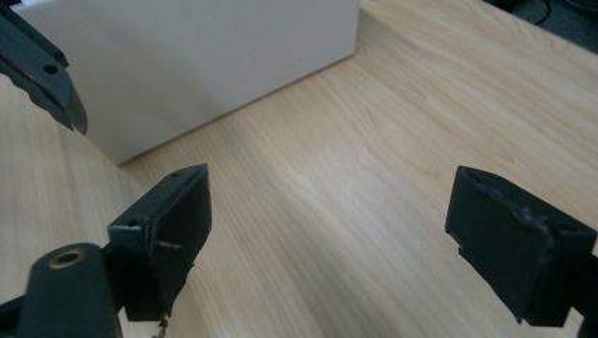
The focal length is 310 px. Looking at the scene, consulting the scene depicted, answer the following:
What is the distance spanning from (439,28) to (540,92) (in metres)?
0.137

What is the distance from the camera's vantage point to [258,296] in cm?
21.4

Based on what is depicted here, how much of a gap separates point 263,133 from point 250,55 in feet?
0.236

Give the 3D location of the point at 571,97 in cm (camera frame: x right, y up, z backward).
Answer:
(26.7, 6.9, -29.8)

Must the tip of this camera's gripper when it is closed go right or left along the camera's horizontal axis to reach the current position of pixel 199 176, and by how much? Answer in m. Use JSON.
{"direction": "left", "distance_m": 0.037}

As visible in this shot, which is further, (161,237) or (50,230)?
(50,230)

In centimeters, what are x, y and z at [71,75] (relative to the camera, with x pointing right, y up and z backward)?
(-15.8, 6.5, -21.2)

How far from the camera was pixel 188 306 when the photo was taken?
0.699 feet

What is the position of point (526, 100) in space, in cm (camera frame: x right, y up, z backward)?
(22.4, 6.7, -29.9)

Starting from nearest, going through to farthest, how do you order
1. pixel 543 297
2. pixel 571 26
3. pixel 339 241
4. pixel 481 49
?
1. pixel 543 297
2. pixel 339 241
3. pixel 481 49
4. pixel 571 26

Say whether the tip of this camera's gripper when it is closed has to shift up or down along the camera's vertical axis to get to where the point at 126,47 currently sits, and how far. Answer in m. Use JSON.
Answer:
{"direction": "up", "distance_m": 0.093}

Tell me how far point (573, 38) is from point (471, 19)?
53.27 inches

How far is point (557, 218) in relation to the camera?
64 mm

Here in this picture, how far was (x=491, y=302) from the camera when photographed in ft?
0.661

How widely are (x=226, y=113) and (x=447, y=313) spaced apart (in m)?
0.254

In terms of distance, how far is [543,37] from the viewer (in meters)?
0.353

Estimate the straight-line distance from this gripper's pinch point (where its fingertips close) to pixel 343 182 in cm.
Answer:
15.2

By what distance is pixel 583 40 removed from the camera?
1.277m

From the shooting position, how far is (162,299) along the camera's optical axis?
0.222ft

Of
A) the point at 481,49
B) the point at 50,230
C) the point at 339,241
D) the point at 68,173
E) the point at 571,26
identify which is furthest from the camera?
the point at 571,26

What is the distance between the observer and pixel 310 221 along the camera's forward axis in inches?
9.56

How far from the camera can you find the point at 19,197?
10.73 inches

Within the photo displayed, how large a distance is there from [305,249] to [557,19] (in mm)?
1777

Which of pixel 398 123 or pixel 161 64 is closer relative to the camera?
pixel 161 64

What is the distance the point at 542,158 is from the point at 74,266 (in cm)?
32.5

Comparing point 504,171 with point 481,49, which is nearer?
point 504,171

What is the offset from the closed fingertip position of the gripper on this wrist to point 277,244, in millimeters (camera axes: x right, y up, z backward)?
(-25, -51, -122)
